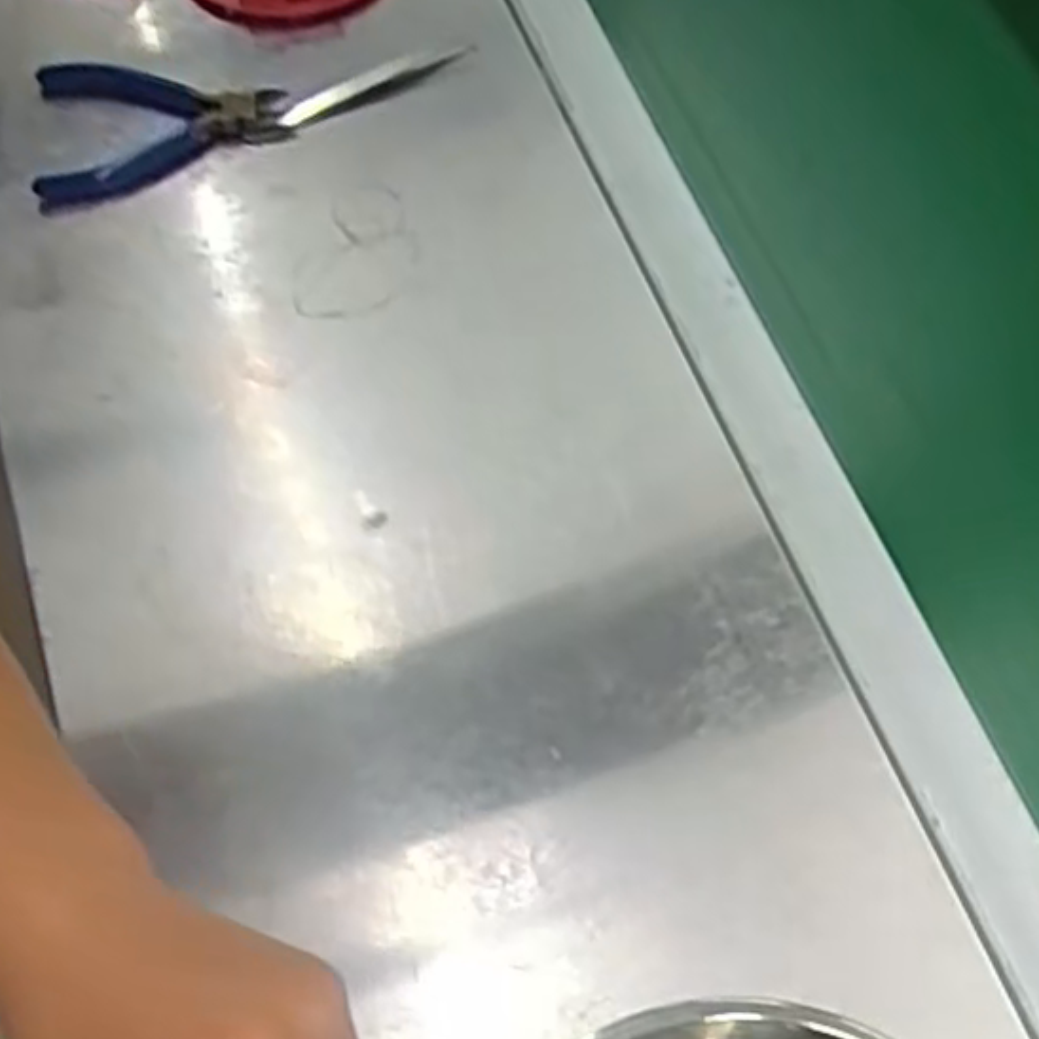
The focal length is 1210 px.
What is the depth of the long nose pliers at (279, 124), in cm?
60.5
